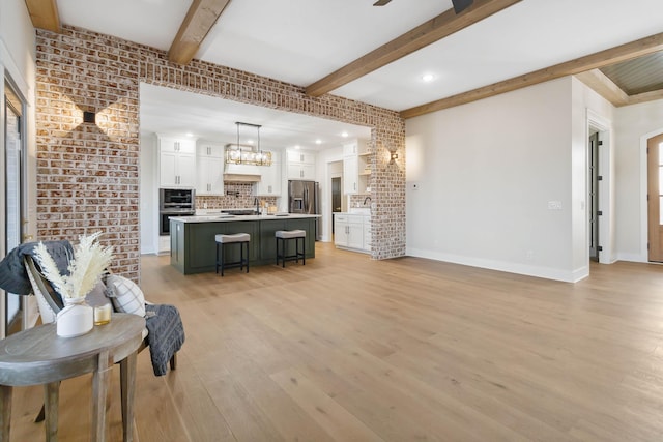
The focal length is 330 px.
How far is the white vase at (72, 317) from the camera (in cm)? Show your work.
Opposite edges: (74, 297), (74, 337)
Actual span: about 16.8 cm
Span in pixels = 337 - 297 = 40 px
Distance from the camera = focal length * actual span / span in pixels = 330 * 16.8 / 40 = 138.6 cm
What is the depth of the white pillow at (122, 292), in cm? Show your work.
Opposite edges: (106, 275), (144, 316)
Actual span: about 31.5 cm
Span in pixels = sqrt((144 - 106)^2 + (316 - 275)^2) = 56 px
Distance from the camera = focal length * actual span / span in pixels = 330 * 31.5 / 56 = 185.6 cm
